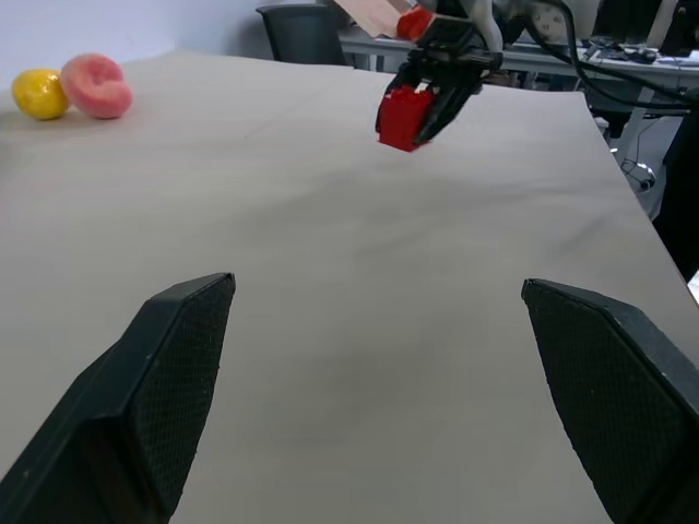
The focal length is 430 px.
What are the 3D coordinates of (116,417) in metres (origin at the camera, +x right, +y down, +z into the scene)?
(-0.030, 0.020, 0.056)

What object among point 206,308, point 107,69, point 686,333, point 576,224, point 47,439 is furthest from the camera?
point 107,69

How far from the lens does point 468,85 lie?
32.0 centimetres

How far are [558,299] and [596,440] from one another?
0.03m

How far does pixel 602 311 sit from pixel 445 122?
283 millimetres

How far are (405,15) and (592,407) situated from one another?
0.35m

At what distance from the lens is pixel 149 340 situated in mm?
66

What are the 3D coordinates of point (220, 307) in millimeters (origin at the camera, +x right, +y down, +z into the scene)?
(-28, 9, 93)

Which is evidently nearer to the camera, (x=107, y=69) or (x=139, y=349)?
(x=139, y=349)

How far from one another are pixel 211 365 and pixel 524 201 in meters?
0.34

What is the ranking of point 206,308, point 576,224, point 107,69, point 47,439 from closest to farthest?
point 47,439
point 206,308
point 576,224
point 107,69

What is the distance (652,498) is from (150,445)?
0.237 feet

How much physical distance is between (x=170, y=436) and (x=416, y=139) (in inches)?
12.01

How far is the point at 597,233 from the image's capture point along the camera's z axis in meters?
0.33

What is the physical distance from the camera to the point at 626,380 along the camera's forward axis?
6.6 centimetres

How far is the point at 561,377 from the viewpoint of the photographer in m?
0.08

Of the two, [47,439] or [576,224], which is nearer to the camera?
[47,439]

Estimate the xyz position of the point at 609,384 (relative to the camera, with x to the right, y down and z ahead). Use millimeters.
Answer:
(42, 20, 69)

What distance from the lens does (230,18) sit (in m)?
0.92

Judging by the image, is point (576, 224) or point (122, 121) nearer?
point (576, 224)

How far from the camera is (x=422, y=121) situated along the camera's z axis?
1.080ft

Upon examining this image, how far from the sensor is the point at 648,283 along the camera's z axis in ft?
0.92

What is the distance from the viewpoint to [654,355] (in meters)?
0.06
